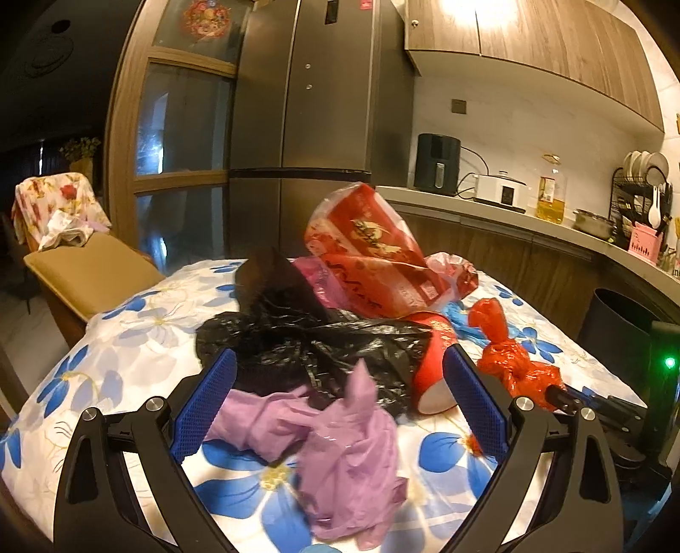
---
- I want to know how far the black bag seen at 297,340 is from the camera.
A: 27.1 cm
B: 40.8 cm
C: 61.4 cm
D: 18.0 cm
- D
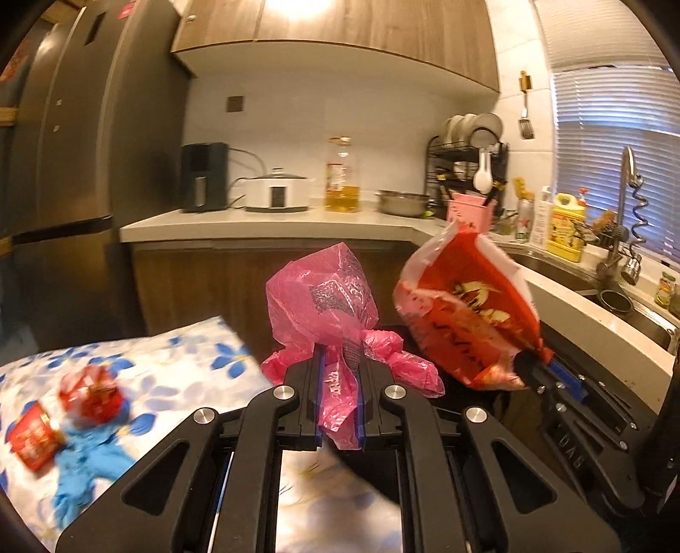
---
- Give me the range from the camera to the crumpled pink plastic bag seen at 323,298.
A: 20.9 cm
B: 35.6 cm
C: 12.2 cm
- C
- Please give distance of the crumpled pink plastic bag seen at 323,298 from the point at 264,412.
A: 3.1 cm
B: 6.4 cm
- B
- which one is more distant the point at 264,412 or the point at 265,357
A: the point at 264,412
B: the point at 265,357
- B
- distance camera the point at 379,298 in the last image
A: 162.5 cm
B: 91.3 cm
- B
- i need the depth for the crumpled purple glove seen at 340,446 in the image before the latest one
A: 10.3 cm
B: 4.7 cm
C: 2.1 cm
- A
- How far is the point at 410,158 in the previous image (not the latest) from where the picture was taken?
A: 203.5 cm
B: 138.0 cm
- B
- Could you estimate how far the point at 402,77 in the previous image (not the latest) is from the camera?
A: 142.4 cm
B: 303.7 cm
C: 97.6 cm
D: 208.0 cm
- C
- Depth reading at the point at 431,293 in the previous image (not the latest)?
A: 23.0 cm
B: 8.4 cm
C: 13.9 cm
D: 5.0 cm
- A
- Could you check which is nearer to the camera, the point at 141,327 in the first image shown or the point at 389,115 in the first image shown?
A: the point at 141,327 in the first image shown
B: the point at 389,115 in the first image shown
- A
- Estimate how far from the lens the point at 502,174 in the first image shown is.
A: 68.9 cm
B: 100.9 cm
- B
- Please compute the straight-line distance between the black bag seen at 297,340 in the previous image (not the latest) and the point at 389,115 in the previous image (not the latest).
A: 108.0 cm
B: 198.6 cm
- A
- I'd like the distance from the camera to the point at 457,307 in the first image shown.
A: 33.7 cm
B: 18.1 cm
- A
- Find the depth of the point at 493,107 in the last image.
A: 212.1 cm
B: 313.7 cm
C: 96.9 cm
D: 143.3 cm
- C
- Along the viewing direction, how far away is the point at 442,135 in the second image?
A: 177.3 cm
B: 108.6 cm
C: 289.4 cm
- B
